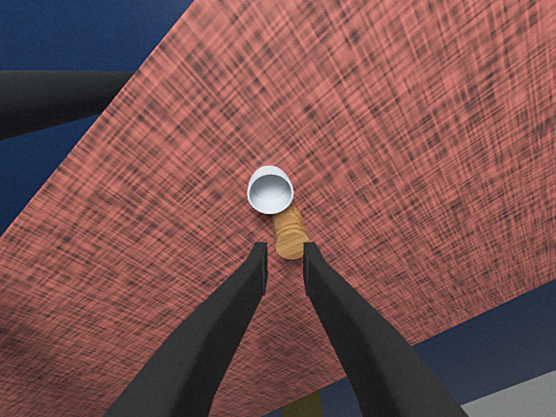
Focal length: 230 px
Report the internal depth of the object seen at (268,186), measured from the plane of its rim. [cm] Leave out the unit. 2.6
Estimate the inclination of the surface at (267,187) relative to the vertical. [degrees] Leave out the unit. 90
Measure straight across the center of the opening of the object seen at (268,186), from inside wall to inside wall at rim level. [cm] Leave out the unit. 5.0
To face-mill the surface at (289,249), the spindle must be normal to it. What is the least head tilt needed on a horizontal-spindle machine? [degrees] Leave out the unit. 90
